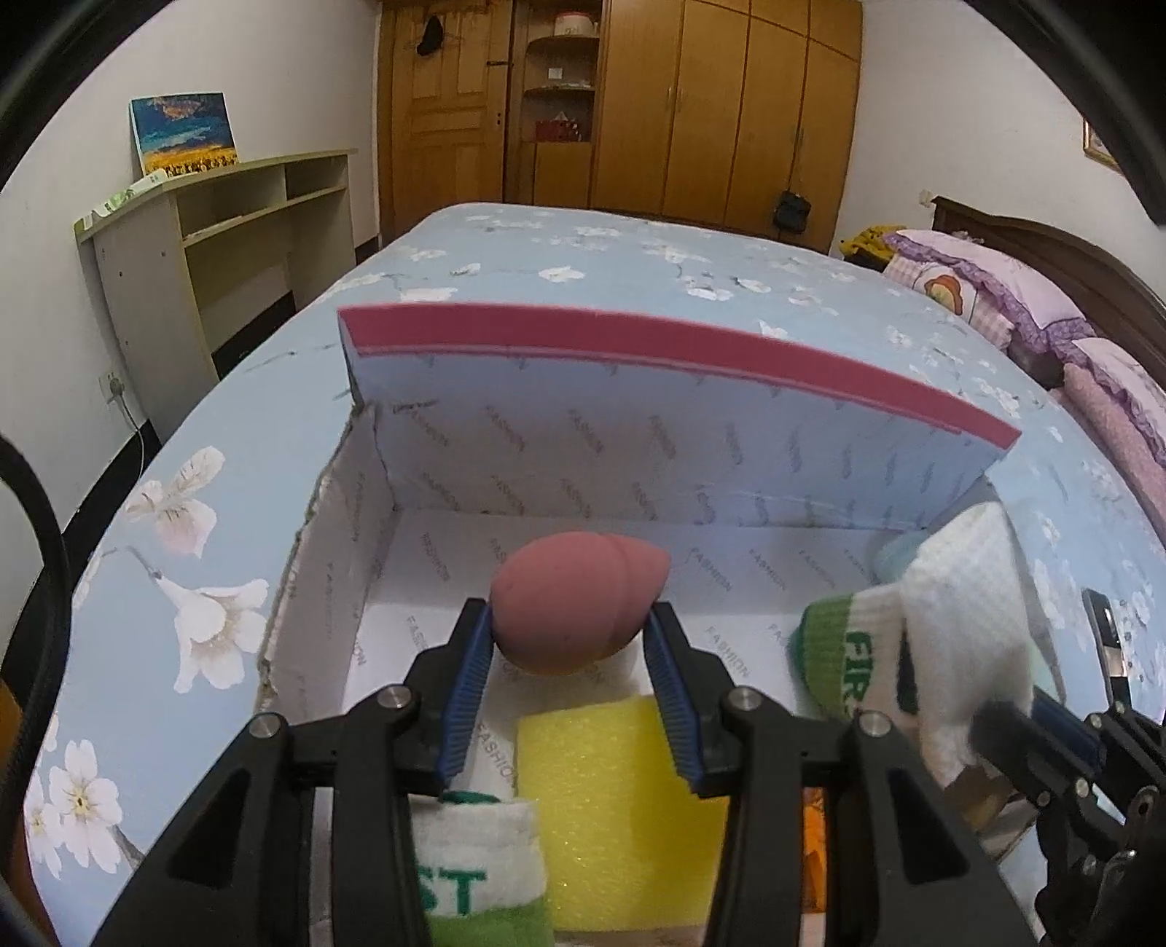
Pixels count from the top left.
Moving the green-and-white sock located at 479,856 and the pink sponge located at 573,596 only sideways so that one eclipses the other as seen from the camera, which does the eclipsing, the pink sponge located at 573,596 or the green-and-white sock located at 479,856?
the green-and-white sock
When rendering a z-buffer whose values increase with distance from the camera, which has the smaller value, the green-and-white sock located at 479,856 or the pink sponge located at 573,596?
the green-and-white sock
